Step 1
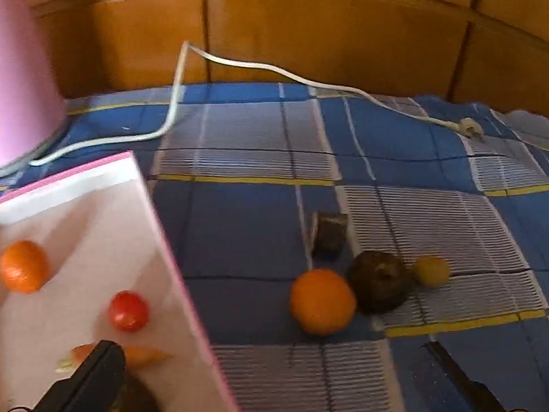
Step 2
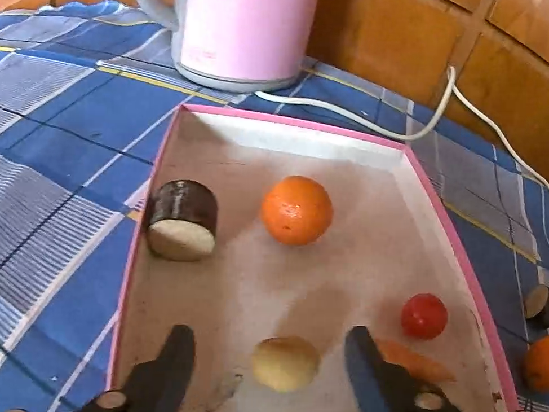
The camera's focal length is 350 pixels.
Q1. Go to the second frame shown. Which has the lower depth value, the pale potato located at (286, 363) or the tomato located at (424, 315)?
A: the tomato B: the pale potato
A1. B

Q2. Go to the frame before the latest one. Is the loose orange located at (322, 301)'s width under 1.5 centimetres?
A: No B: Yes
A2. A

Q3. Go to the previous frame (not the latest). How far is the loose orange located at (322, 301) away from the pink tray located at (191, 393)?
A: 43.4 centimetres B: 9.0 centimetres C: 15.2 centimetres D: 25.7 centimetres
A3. B

